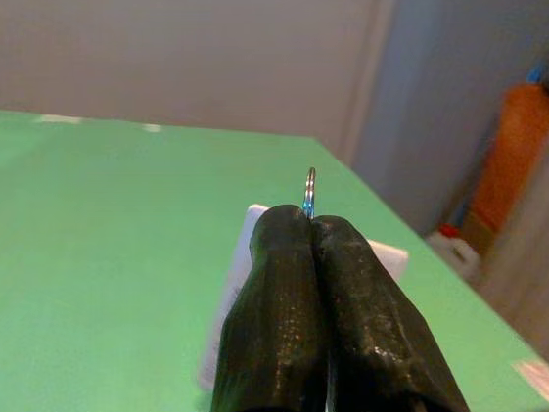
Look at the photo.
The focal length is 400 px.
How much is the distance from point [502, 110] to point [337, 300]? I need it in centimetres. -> 100.8cm
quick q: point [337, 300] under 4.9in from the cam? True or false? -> True
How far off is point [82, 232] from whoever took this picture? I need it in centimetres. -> 27.0cm
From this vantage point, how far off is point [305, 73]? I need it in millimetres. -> 866mm
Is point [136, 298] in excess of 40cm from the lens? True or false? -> False
